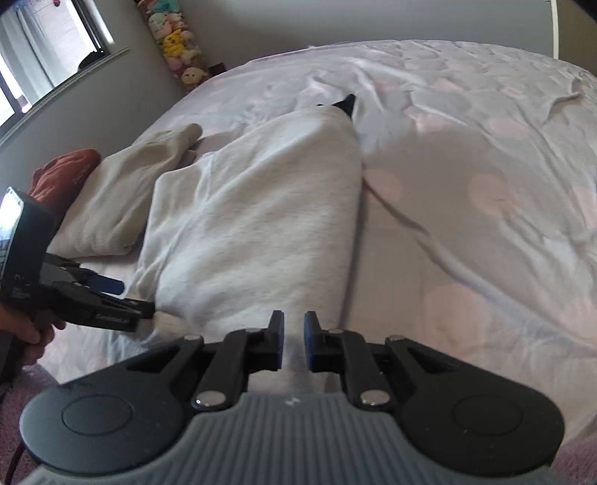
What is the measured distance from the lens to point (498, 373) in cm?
15.4

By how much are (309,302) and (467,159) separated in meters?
0.28

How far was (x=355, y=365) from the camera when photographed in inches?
2.81

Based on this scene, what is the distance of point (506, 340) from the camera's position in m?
0.16

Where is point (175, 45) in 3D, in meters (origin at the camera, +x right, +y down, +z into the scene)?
(-0.802, -1.398, 1.394)

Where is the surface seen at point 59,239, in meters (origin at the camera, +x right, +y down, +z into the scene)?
(-0.460, -0.021, 0.404)

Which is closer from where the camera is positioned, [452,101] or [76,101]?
[452,101]

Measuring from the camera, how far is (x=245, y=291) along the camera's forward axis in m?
0.21

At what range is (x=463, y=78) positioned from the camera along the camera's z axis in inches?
17.34

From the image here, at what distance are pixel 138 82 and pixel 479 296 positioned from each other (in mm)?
2053

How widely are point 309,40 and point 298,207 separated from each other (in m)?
1.77

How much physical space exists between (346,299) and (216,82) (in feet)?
3.35

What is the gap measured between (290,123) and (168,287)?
219mm

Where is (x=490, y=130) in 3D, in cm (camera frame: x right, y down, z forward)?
(29.6, -17.9, 31.2)

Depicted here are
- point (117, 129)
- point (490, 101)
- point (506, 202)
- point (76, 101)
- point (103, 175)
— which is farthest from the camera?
point (117, 129)

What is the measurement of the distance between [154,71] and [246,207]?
1.97m

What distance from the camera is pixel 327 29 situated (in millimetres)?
1326

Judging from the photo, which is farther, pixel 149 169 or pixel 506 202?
pixel 149 169

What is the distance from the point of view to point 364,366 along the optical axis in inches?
2.79

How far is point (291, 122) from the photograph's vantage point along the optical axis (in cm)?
29.5

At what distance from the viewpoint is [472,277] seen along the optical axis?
8.01 inches

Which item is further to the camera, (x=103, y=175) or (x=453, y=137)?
(x=103, y=175)

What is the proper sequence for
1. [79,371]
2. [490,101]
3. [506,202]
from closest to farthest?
[506,202], [79,371], [490,101]
